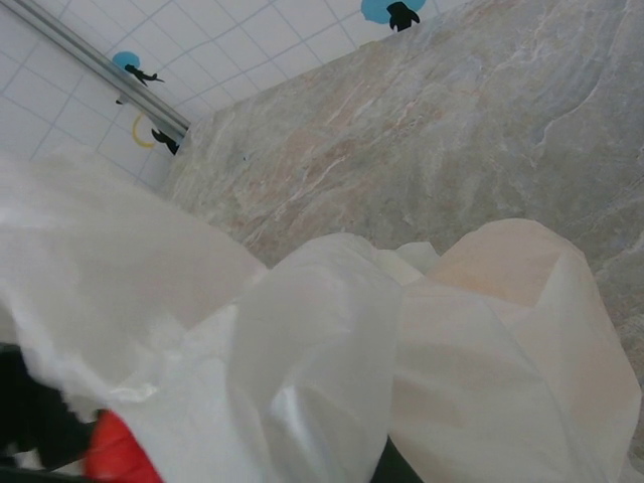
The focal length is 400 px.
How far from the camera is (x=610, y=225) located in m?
0.25

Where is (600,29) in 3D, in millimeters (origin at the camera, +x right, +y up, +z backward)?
(229, 178, -326)

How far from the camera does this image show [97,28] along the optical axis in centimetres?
69.9

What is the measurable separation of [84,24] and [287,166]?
50.6cm

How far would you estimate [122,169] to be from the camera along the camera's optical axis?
0.81 metres

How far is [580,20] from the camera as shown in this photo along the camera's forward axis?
34.3cm

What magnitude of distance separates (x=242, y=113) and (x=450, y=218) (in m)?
0.50

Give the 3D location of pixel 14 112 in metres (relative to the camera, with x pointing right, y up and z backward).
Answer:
(-0.540, 0.225, -0.676)

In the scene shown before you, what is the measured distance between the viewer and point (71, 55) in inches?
28.85

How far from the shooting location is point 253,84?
720mm

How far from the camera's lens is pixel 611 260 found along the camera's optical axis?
9.62 inches

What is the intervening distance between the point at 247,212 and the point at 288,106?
7.53 inches

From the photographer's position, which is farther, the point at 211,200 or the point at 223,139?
the point at 223,139

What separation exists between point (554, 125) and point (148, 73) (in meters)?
0.75

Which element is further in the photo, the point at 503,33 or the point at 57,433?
the point at 503,33

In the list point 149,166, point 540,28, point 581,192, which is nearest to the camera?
point 581,192

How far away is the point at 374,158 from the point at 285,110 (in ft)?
0.81

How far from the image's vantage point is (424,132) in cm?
40.0

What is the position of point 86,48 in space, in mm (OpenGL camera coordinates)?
(-455, 366, -738)

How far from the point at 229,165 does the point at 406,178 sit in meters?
0.35

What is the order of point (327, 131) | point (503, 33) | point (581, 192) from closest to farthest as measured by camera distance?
point (581, 192) < point (503, 33) < point (327, 131)

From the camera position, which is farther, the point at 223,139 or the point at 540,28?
the point at 223,139

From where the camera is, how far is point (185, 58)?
0.71m
